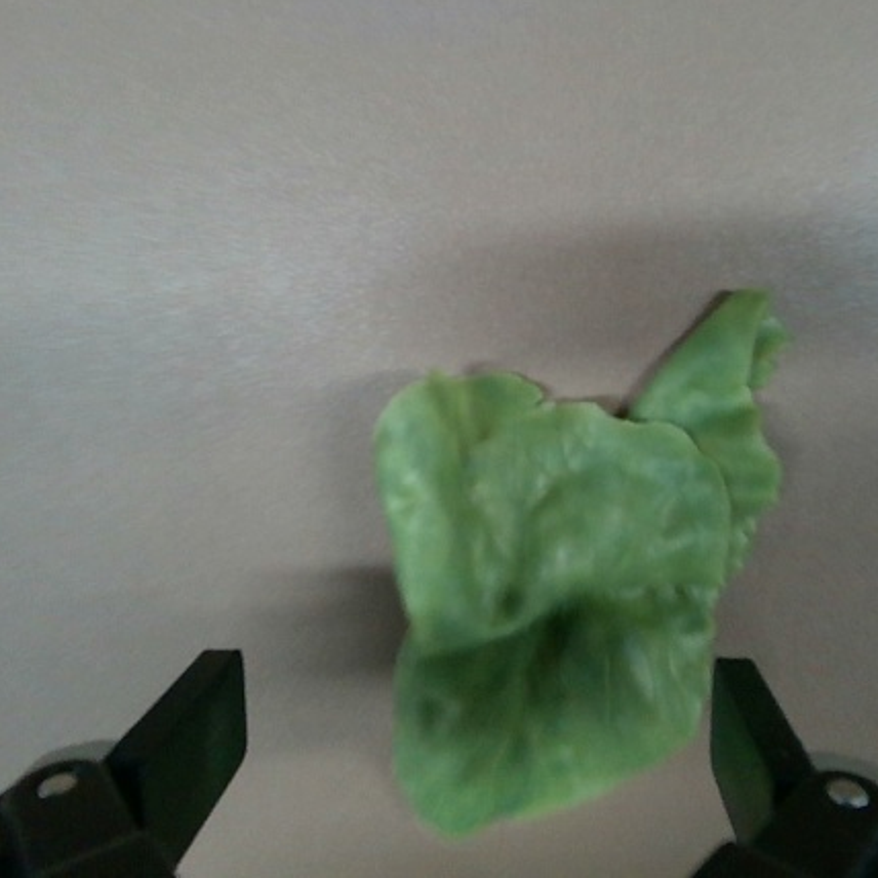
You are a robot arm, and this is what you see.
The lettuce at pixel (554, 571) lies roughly 1.2 inches from the fingertips.
